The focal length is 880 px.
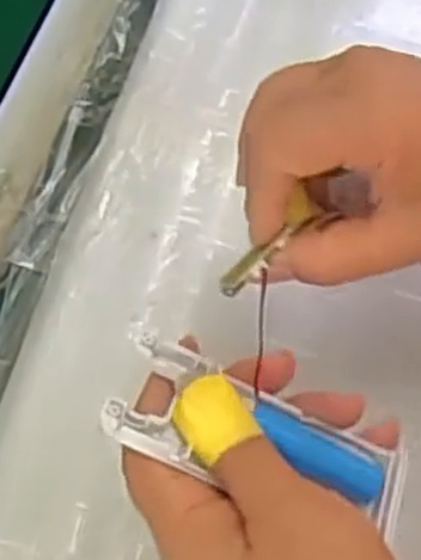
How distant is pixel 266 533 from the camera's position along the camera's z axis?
0.273m

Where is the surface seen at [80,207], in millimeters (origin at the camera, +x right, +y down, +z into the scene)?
(-75, -43, 508)

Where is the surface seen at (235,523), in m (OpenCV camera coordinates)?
(0.008, 0.075, 0.285)

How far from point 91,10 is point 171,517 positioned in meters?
0.365

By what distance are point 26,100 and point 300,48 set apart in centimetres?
17.5

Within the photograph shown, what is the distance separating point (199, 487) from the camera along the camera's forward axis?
298 mm

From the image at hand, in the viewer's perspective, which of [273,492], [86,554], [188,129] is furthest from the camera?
[188,129]

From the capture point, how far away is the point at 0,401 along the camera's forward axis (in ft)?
1.613

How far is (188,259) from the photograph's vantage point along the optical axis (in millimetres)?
503

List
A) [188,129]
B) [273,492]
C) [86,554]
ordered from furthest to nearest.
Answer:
[188,129] > [86,554] > [273,492]

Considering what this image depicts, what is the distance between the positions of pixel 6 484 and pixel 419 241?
279mm

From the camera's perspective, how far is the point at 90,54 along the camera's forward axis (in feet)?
1.781

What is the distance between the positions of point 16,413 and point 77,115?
0.585 feet

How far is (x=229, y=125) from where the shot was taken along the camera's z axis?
519 mm

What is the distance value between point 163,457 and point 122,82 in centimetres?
28.9

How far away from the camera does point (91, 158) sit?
51.5 cm

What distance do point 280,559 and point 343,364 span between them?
235 mm

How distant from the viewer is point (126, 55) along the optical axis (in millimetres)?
534

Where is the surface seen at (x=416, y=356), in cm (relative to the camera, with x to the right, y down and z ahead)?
(11.4, 4.1, 49.1)

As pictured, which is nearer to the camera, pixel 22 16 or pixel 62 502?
pixel 62 502

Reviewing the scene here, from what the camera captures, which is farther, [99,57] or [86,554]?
[99,57]

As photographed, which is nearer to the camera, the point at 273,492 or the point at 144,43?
the point at 273,492

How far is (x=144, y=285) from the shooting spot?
499 millimetres
